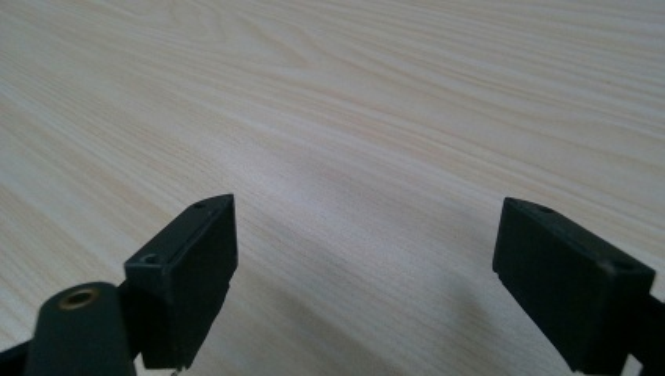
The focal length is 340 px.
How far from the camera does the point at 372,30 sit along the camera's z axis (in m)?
0.196

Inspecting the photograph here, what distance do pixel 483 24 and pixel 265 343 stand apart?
0.198 m

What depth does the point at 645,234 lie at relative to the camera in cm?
11.8

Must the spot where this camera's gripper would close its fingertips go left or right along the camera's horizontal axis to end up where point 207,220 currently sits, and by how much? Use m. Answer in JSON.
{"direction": "left", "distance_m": 0.037}

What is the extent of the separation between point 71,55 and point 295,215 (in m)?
0.181

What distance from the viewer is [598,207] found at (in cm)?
12.5

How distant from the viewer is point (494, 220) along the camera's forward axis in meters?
0.125

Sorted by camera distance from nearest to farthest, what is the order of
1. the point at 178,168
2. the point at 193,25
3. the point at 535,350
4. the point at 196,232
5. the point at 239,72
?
the point at 196,232, the point at 535,350, the point at 178,168, the point at 239,72, the point at 193,25

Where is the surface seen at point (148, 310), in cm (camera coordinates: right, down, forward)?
(-3.4, 2.3, 6.3)

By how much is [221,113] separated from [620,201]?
17.1 cm

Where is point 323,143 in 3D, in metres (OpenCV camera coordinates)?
(-0.004, -0.020, 0.151)

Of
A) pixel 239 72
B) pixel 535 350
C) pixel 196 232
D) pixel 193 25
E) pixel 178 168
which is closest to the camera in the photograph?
pixel 196 232

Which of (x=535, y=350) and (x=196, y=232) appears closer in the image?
(x=196, y=232)

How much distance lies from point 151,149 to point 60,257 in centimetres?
5.6

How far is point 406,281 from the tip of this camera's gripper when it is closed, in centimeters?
3.0

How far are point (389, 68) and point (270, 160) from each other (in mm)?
81

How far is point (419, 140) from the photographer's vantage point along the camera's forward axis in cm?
14.8

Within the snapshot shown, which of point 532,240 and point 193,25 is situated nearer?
point 532,240

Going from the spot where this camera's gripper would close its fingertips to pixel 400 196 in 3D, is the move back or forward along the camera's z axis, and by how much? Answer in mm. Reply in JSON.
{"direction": "forward", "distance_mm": 21}

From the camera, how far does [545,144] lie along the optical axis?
14.3cm

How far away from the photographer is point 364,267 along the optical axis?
118mm

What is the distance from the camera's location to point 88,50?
20.3 cm

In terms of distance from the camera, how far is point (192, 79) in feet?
0.596

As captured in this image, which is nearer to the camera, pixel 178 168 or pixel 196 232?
pixel 196 232

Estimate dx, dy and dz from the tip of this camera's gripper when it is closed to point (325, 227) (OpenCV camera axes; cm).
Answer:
(-1.1, 0.9, 1.5)

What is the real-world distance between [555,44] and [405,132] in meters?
0.104

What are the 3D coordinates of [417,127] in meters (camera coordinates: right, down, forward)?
(0.038, -0.027, 0.152)
